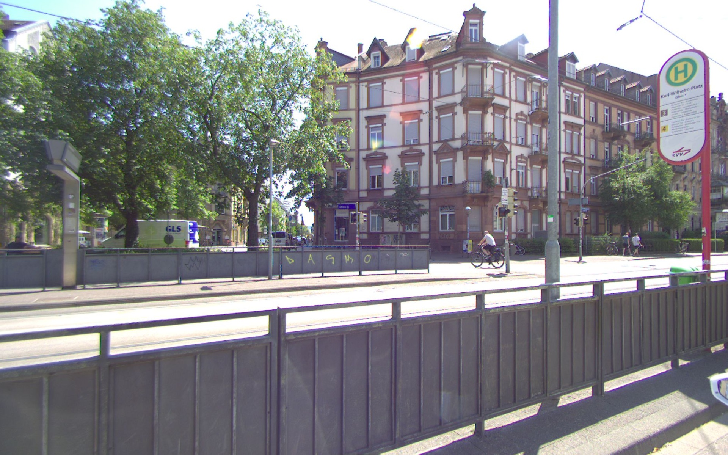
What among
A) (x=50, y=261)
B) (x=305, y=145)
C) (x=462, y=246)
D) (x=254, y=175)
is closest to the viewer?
(x=50, y=261)

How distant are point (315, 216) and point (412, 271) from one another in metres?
23.5

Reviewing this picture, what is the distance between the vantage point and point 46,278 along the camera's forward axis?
8.95m

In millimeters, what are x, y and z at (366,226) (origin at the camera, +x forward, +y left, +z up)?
(34078, 49, 323)

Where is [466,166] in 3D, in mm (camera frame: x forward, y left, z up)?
(30328, -8117, 4986)

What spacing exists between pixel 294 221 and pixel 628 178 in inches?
1160

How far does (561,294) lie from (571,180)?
31.6 meters

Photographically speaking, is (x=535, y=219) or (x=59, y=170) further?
(x=535, y=219)

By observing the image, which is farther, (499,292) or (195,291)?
(499,292)

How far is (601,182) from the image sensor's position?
120 feet

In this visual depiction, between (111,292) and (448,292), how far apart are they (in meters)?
7.84

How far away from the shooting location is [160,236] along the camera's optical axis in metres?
24.1

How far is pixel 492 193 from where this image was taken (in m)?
30.5

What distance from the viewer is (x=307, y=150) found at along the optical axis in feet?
54.5

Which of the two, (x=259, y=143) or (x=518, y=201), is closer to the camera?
(x=259, y=143)

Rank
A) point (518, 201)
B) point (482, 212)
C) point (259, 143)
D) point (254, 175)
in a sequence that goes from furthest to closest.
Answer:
1. point (518, 201)
2. point (482, 212)
3. point (259, 143)
4. point (254, 175)

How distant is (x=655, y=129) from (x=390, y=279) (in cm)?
774

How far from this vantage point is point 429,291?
9.65m

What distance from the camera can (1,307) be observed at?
23.3ft

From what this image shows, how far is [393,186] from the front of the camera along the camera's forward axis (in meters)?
27.5

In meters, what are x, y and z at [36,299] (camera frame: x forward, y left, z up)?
(7.47, 6.60, -1.33)

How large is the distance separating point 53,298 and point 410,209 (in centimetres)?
2375

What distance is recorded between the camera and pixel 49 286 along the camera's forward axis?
30.5 ft
